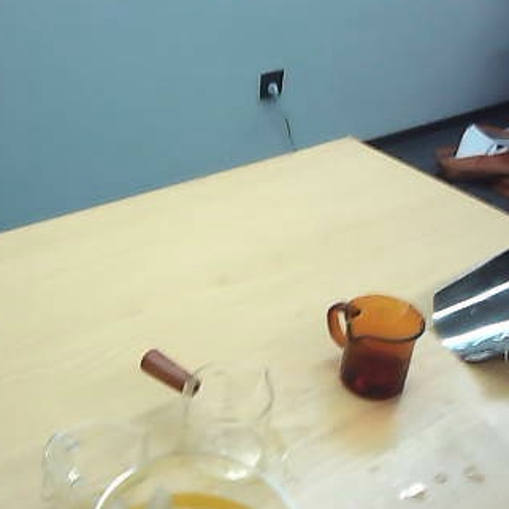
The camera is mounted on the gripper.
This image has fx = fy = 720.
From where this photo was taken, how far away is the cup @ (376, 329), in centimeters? 52.7
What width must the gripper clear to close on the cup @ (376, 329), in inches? 2.2
